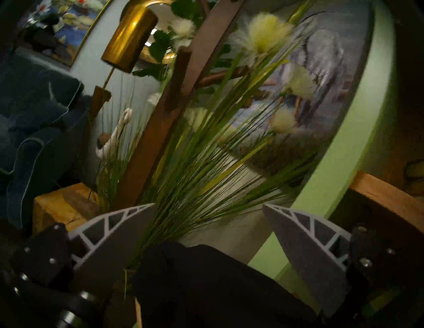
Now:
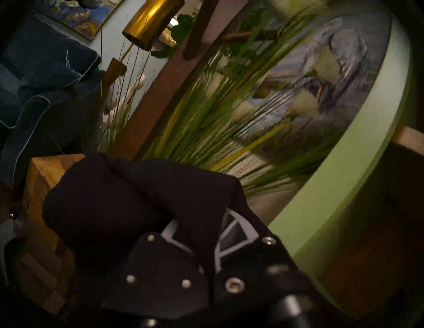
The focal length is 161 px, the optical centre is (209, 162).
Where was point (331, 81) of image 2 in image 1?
[306, 97]
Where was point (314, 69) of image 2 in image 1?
[289, 88]
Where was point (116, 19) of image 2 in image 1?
[92, 42]
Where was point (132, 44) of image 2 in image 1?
[113, 68]
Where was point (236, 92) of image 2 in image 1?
[218, 125]
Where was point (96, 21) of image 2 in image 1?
[72, 46]
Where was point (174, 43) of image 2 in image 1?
[154, 60]
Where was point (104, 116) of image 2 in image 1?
[98, 150]
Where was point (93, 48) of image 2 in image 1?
[74, 74]
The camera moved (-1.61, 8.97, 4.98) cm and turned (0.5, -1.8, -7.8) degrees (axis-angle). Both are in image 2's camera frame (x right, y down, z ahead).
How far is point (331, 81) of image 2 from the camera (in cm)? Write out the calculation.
In image 1: (306, 97)
Lens distortion: too large to triangulate
Depth ≈ 43.2 cm
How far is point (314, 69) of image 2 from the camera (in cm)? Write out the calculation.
In image 1: (289, 88)
Lens distortion: too large to triangulate
Depth ≈ 44.8 cm
